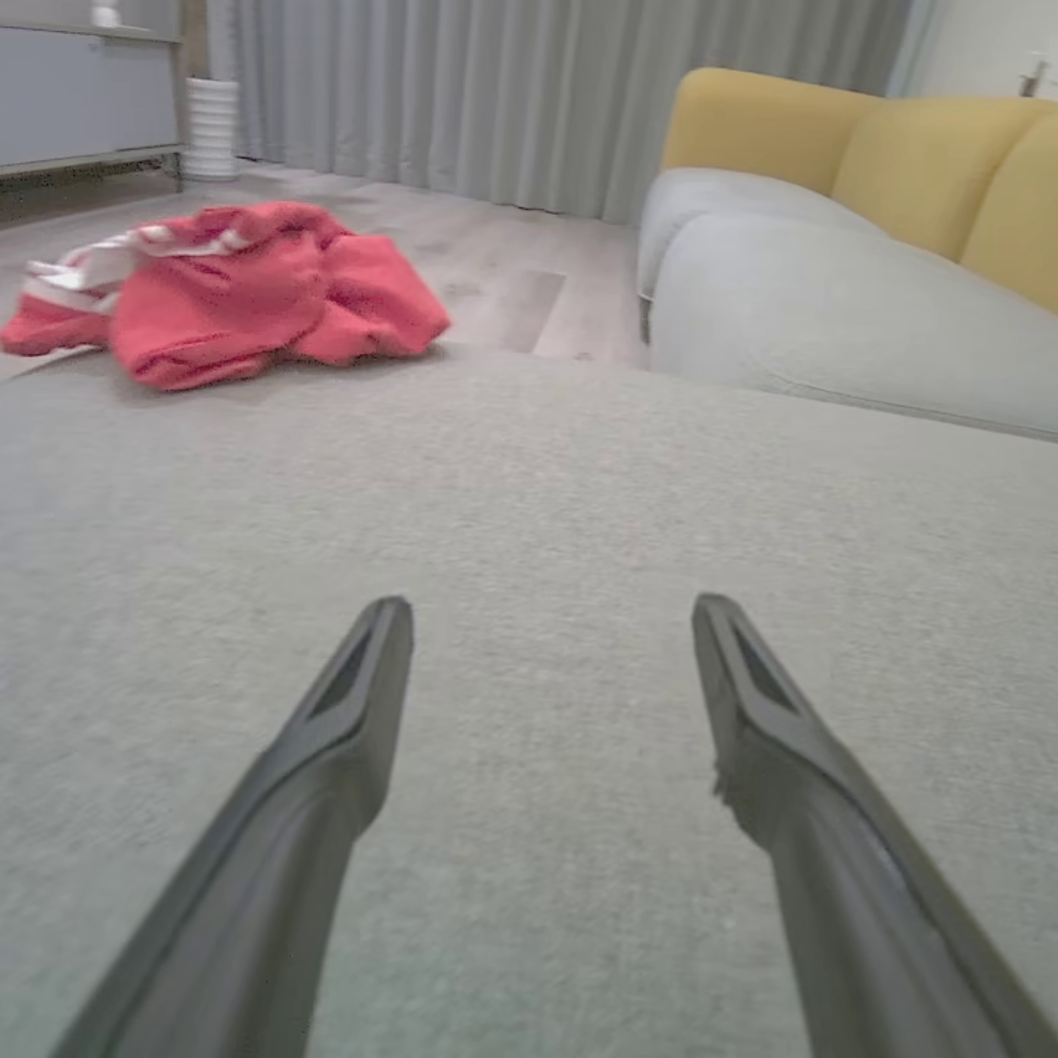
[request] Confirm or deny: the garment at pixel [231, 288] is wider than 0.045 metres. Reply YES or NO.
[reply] YES
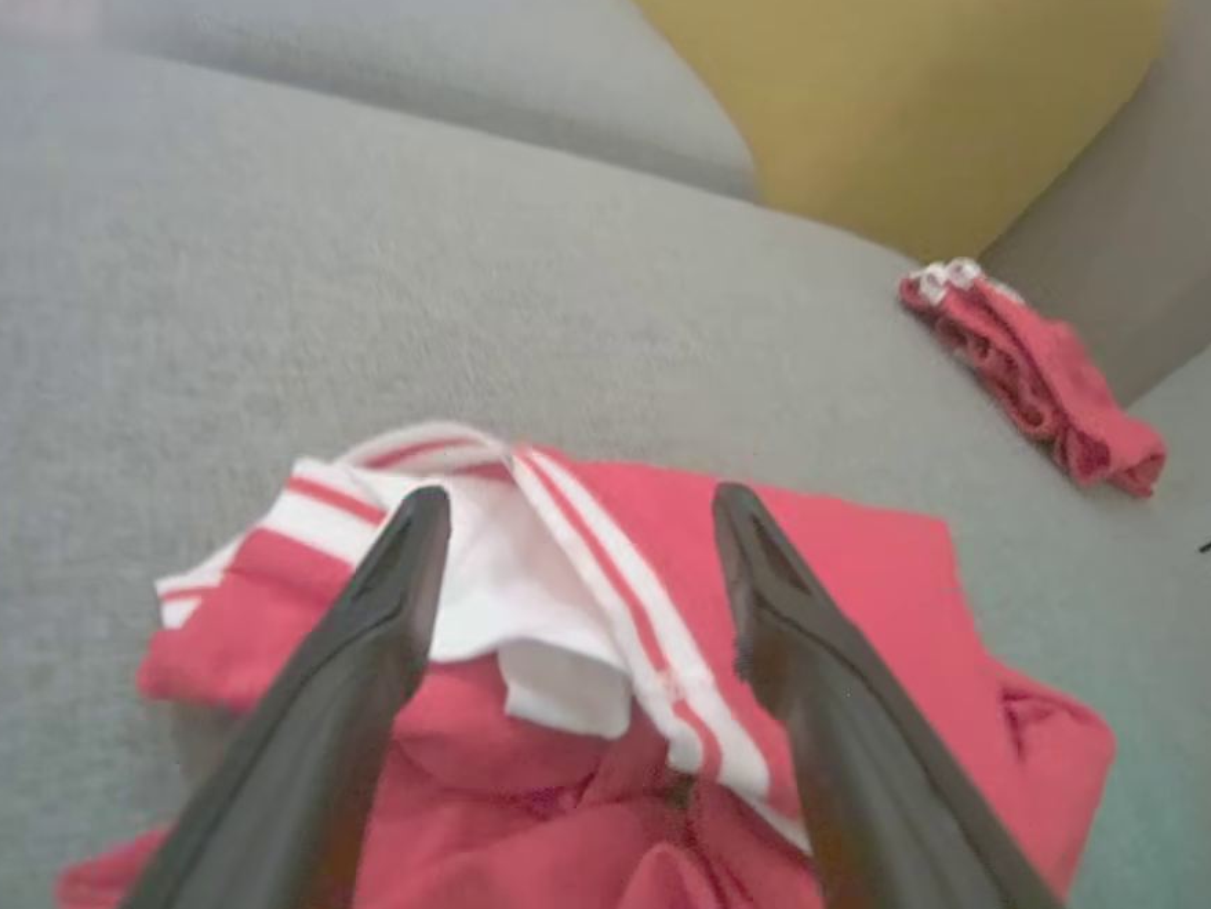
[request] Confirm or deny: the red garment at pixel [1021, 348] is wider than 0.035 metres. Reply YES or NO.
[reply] YES
